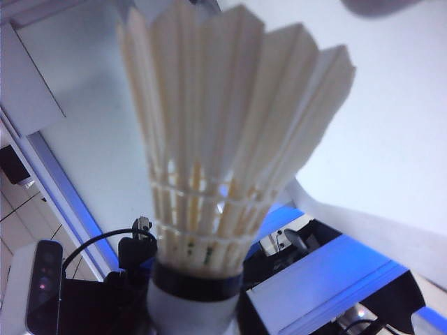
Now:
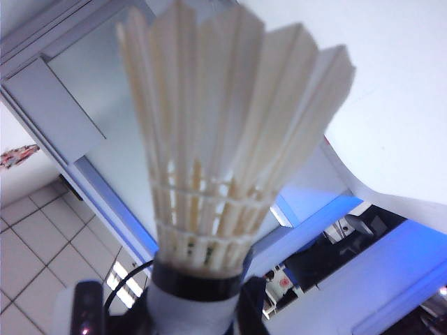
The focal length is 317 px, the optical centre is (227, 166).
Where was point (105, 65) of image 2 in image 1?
[76, 44]
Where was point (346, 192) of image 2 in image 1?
[289, 204]
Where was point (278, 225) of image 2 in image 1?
hidden
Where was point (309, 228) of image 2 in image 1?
hidden
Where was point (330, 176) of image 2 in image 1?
hidden
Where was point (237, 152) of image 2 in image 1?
moved
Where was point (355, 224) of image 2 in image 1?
[293, 239]
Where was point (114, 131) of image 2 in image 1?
[76, 112]
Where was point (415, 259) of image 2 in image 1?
[341, 272]
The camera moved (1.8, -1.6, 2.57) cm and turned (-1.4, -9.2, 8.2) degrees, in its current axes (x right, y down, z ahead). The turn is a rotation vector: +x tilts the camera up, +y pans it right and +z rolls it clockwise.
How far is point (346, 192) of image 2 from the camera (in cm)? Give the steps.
Same point in image 1: (289, 204)
Lens distortion: small
Without the rotation = (289, 204) rotated by (1.4, 9.2, -8.2) degrees = (348, 184)
Parallax in y = 184 − 192 = -8 px, too small to triangulate
Estimated depth ≈ 68.1 cm
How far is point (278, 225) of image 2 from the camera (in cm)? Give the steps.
Same point in image 1: hidden, so can't triangulate
Estimated depth ≈ 72.7 cm
